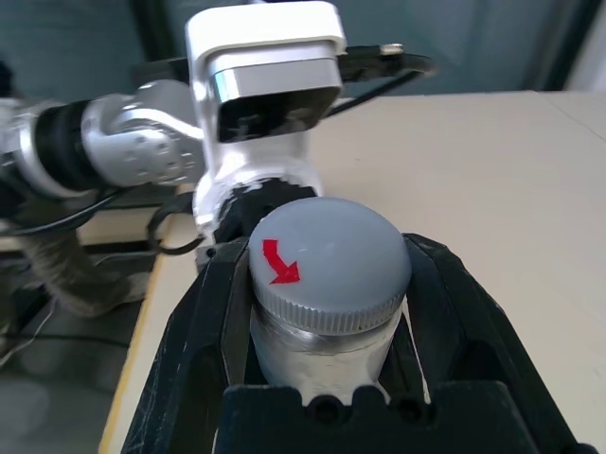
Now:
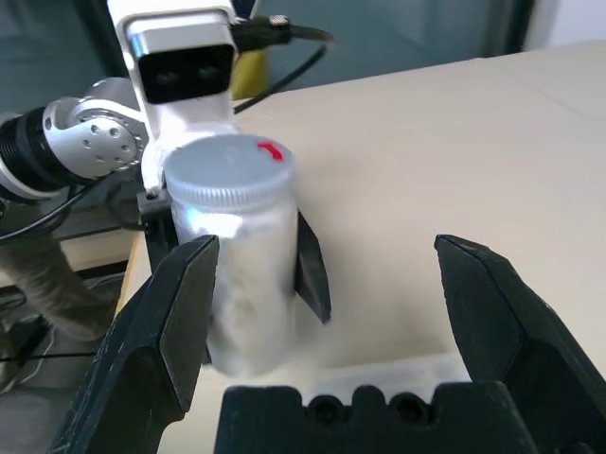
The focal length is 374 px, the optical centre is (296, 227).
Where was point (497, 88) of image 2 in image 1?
[545, 131]
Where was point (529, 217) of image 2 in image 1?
[575, 282]
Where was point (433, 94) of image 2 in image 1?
[478, 126]
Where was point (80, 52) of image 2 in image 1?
[119, 27]
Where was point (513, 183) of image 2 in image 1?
[559, 241]
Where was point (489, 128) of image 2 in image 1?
[535, 174]
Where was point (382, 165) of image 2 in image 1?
[422, 198]
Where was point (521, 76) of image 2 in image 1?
[571, 120]
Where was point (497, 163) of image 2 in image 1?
[543, 215]
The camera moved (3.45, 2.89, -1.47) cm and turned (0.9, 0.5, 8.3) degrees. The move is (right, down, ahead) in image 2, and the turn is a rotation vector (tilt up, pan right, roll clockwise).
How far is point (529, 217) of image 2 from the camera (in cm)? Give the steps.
In image 1: (575, 282)
Lens distortion: small
Without the rotation = (575, 282) rotated by (-0.9, -0.5, -8.3) degrees = (576, 247)
Parallax in x = 576 − 529 = 47 px
Pixels from centre = 576 − 296 = 280 px
Depth = (focal length × move right − pixels from centre × move ahead) ÷ parallax = (374 × 3.45 − 280 × (-1.47)) ÷ 47 = (1290.3 − (-411.6)) ÷ 47 = 1701.9 ÷ 47 = 36.2 cm
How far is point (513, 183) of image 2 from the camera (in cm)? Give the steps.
In image 1: (559, 241)
Lens distortion: small
Without the rotation = (559, 241) rotated by (-0.9, -0.5, -8.3) degrees = (554, 209)
Parallax in x = 554 − 513 = 41 px
Pixels from centre = 554 − 296 = 258 px
Depth = (focal length × move right − pixels from centre × move ahead) ÷ parallax = (374 × 3.45 − 258 × (-1.47)) ÷ 41 = (1290.3 − (-379.26)) ÷ 41 = 1669.56 ÷ 41 = 40.7 cm
